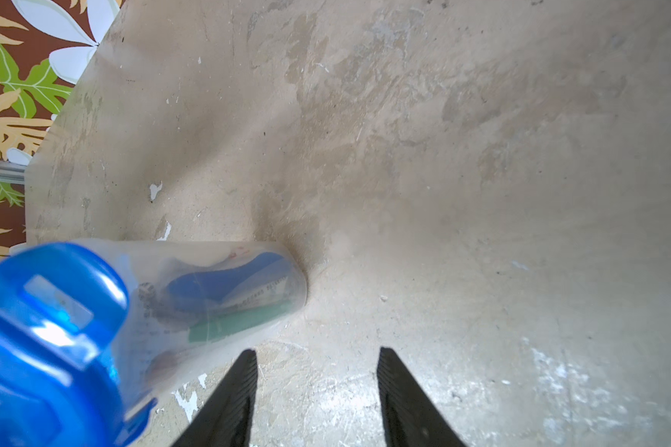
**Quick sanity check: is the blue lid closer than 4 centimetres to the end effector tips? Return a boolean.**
false

